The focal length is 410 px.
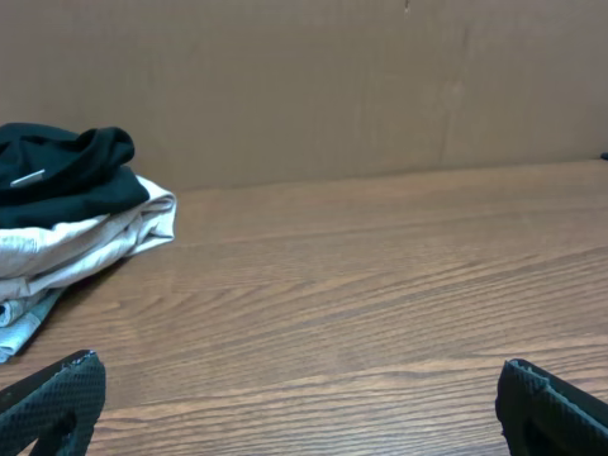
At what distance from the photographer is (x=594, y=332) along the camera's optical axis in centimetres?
35.1

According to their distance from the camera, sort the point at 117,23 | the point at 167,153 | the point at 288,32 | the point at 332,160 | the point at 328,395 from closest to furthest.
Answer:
the point at 328,395, the point at 117,23, the point at 288,32, the point at 167,153, the point at 332,160

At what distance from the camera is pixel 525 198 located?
1.934 feet

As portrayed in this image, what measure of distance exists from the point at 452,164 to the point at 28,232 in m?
0.603

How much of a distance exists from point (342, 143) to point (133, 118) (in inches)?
11.56

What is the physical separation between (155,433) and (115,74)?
42.1 centimetres

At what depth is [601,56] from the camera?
0.642 metres

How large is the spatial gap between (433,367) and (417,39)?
0.442 meters

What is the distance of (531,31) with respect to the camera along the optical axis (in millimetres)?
593

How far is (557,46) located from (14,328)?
765 millimetres

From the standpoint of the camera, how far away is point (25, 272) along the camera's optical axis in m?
0.312

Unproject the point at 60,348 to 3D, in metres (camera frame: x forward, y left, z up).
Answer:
(0.333, 0.199, -0.099)

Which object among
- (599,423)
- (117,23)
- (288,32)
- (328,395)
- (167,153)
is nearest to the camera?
(599,423)

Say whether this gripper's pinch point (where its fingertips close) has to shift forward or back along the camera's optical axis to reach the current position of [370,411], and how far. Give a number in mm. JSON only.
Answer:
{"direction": "forward", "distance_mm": 189}

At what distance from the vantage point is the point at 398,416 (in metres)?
0.280

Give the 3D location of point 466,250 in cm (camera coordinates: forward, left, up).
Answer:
(46.6, -18.5, -2.5)

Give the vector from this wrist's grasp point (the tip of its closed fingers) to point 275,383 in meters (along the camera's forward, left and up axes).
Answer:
(0.209, 0.020, -0.081)

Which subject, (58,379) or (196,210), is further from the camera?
(196,210)

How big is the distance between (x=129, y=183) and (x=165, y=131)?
149mm

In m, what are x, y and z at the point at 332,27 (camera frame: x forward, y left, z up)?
(0.526, -0.037, 0.257)

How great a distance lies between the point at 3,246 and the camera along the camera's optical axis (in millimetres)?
281

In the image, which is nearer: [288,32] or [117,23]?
[117,23]

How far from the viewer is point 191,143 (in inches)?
22.49

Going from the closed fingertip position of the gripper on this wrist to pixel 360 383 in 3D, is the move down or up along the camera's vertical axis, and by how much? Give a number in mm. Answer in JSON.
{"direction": "down", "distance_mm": 81}

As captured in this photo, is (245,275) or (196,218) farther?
(196,218)

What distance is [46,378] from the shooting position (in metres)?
0.077

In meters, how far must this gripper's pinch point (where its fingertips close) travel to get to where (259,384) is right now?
0.226
